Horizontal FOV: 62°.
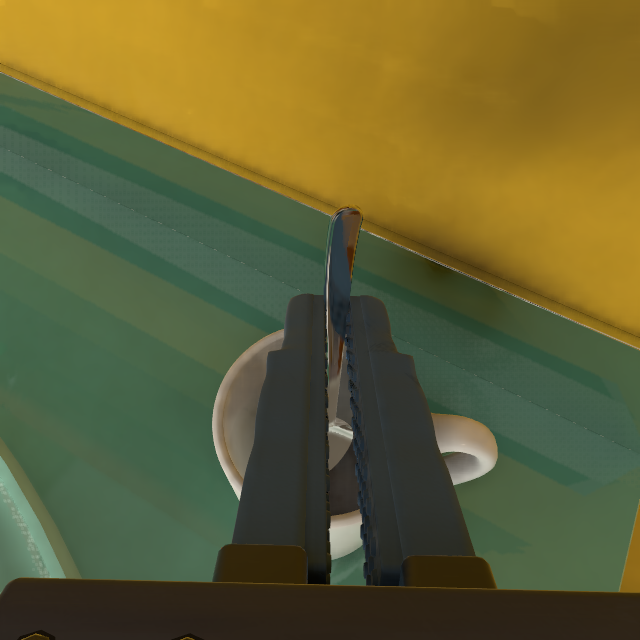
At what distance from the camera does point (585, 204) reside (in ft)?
0.656

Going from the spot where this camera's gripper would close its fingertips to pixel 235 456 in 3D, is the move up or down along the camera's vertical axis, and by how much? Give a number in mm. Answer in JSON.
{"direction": "down", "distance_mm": 58}

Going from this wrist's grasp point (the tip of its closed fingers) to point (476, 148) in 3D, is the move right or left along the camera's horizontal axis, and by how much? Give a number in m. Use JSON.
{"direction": "right", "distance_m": 0.056}

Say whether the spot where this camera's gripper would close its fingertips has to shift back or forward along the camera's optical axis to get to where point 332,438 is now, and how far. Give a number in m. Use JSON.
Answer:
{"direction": "forward", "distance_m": 0.058}

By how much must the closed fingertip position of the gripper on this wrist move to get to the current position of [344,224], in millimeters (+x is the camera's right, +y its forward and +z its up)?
(2, -29, 25)

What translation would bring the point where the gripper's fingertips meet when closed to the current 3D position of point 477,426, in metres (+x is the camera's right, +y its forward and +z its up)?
(0.057, 0.040, -0.042)

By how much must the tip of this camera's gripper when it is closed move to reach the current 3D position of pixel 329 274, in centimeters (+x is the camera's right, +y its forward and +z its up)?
(-0.2, -1.6, 1.3)

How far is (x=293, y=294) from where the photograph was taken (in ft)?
1.115

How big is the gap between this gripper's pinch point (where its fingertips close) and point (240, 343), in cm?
16.1

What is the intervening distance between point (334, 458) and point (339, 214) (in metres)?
0.130

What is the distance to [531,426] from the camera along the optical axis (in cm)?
29.6

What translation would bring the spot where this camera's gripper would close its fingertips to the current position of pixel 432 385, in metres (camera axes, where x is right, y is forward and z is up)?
(0.061, 0.140, -0.039)

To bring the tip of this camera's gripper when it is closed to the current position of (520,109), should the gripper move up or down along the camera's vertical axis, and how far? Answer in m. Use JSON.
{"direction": "up", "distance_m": 0.074}

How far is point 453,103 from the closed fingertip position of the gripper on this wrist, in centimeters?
9.6

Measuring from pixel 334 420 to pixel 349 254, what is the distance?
2.82 inches

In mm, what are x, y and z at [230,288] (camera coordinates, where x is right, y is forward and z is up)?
(-58, 341, 20)

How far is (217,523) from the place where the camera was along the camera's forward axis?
264 mm

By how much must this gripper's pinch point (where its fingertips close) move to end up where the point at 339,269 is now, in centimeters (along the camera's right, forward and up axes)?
(0.1, -1.6, 1.4)

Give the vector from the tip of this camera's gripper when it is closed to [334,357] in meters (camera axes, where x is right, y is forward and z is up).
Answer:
(0.000, 0.005, -0.013)
